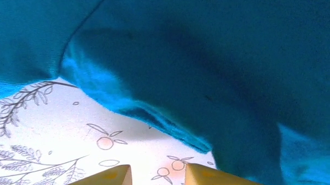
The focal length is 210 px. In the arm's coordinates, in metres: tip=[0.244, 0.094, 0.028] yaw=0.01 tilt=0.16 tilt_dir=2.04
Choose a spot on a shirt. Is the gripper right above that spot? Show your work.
Shirt: at (198, 44)
Going straight down, the gripper lands at: (161, 151)
Error right in the image ≈ 0.016 m
Error up in the image ≈ 0.055 m
Image right, in the arm's axes = (cos(yaw), sin(yaw)) = (cos(0.01), sin(0.01)) = (1.000, 0.010)
Image up, in the arm's axes = (-sin(yaw), cos(yaw)) = (-0.010, 1.000)
Move = error right × image right + error up × image up = 0.016 × (1.000, 0.010) + 0.055 × (-0.010, 1.000) = (0.015, 0.055) m
New position = tip + move = (0.244, 0.094) + (0.015, 0.055) = (0.259, 0.149) m
Distance to move = √(0.015² + 0.055²) = 0.057 m
Lined up (within 0.02 m)? 0.057 ≥ 0.02, so no
